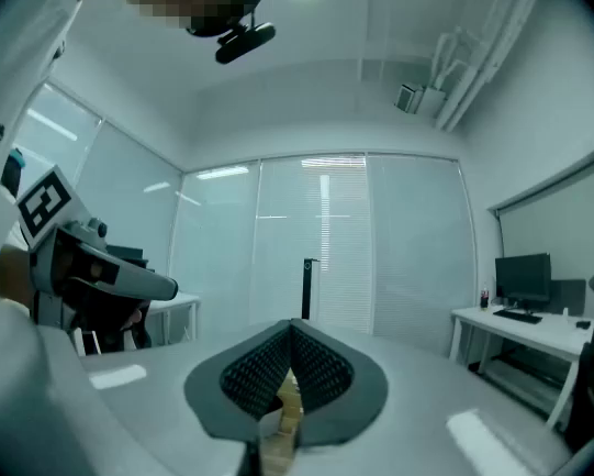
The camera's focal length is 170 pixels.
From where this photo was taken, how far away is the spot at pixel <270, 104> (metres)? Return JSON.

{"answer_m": 1.93}

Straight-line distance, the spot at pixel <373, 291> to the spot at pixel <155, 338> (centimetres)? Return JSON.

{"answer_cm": 255}

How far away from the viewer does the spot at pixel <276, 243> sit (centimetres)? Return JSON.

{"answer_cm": 161}

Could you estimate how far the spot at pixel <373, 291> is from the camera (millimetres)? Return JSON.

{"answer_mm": 1382}

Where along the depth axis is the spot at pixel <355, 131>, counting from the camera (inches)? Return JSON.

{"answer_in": 66}

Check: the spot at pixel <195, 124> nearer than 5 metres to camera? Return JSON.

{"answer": true}

